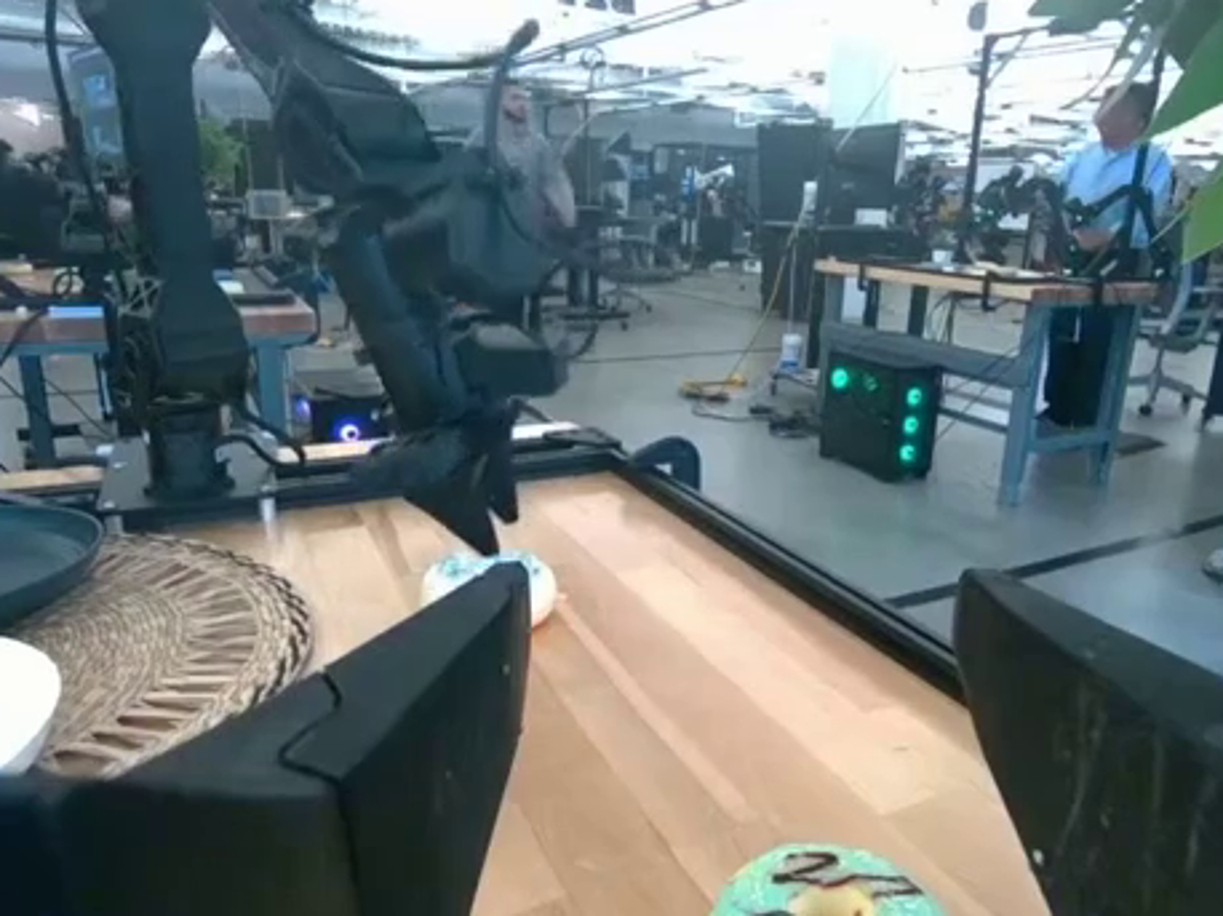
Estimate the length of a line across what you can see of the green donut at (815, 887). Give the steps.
Real size ~ 7.3 cm
Opposite edges: (719, 898), (930, 898)
Apparent size = 930 - 719 = 211 px
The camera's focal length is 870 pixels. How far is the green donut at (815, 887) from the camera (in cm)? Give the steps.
Distance = focal length * real size / apparent size = 870 * 7.3 / 211 = 30.1 cm
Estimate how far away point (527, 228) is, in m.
0.460
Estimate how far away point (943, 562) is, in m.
3.002
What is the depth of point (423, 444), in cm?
47.4
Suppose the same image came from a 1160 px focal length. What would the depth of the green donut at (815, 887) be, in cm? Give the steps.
Distance = focal length * real size / apparent size = 1160 * 7.3 / 211 = 40.1 cm
